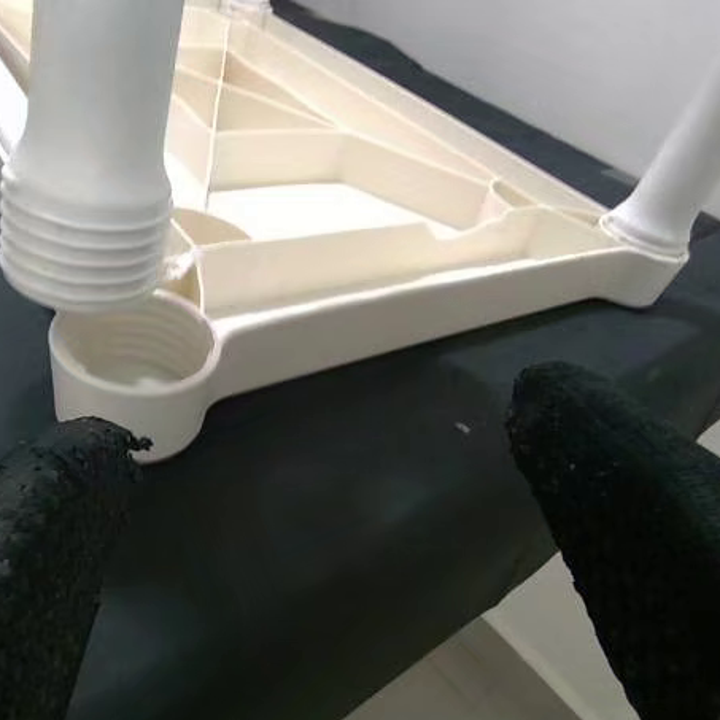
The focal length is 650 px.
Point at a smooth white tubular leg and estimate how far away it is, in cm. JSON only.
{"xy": [86, 205], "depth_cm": 16.5}
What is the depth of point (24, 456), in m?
0.077
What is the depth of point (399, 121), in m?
0.485
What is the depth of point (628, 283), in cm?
39.1
